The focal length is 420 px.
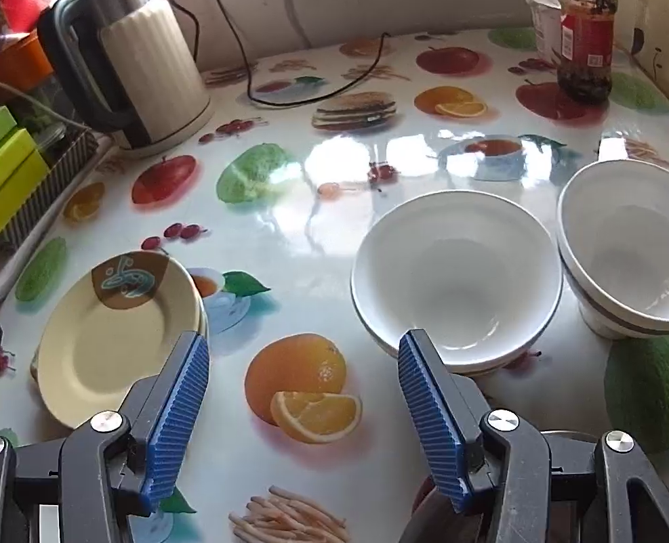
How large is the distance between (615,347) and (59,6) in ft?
1.804

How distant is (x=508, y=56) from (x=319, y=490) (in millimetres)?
517

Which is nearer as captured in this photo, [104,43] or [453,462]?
[453,462]

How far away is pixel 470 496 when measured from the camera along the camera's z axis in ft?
0.224

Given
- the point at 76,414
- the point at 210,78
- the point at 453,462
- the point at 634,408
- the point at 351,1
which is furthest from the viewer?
the point at 210,78

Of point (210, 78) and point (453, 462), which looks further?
point (210, 78)

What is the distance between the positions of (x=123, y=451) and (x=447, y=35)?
0.623 metres

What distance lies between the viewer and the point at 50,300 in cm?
35.2

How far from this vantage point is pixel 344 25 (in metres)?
0.557

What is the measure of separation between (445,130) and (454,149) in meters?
0.034

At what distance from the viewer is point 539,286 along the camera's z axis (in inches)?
7.74

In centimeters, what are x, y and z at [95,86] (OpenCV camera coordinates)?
(-27.2, -20.8, 38.4)

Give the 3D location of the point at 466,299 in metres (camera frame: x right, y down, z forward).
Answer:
(0.081, 0.018, 0.245)

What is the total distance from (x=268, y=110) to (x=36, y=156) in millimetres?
356

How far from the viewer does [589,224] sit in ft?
0.673

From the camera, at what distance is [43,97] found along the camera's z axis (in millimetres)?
498

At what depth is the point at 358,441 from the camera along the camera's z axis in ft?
0.725

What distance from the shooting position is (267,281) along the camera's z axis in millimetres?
309

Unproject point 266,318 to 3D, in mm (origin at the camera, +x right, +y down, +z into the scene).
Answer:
(-47, 33, 288)

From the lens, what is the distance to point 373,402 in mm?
234

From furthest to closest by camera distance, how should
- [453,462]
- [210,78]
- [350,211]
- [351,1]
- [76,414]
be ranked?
1. [210,78]
2. [351,1]
3. [350,211]
4. [76,414]
5. [453,462]

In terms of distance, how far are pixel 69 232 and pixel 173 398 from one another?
0.431 m

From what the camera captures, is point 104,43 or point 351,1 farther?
point 351,1
